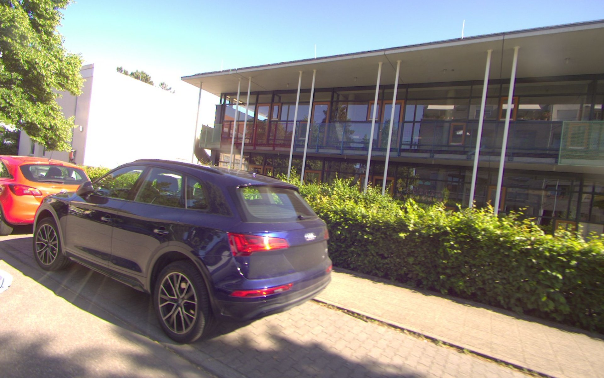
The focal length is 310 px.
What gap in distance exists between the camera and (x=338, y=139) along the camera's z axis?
46.2 feet

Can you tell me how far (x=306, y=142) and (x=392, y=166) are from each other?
16.2 feet

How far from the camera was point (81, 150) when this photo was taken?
73.5ft

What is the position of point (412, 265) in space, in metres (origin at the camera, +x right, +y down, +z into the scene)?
(1.97, 1.18, 5.59)

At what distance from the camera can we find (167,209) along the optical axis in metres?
3.21

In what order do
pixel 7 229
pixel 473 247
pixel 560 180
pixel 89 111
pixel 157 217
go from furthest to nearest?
pixel 89 111, pixel 560 180, pixel 7 229, pixel 473 247, pixel 157 217

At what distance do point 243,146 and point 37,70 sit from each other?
8.48 metres

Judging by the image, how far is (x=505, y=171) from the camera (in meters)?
12.5

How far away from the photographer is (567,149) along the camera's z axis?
32.5 ft

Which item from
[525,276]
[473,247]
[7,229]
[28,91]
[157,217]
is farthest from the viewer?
[28,91]

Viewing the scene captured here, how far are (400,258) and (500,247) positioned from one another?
62.4 inches

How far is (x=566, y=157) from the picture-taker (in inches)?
393

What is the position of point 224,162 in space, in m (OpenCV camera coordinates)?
(-4.98, -2.12, 19.50)

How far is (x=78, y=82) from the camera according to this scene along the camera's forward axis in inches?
440

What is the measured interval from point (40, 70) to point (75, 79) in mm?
1414

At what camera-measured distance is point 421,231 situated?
553 cm

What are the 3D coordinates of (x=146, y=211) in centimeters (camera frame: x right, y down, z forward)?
(-163, 14, 323)

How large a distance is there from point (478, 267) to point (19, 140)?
42.0 m

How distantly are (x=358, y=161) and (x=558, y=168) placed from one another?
7673 millimetres

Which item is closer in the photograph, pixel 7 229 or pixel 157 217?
pixel 157 217

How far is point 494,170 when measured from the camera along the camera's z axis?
1263cm

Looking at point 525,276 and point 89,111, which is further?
point 89,111

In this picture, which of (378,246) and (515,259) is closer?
(515,259)
